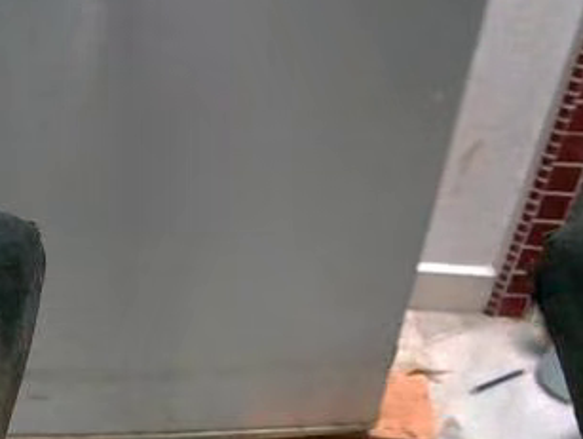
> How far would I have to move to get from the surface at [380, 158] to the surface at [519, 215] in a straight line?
61.9 cm
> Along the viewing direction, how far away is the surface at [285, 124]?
54.8 cm
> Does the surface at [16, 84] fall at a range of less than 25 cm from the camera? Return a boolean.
False
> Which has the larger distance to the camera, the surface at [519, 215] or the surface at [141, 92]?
The surface at [519, 215]
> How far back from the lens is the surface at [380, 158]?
58.4 cm
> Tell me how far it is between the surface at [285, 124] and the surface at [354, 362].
28.3 cm
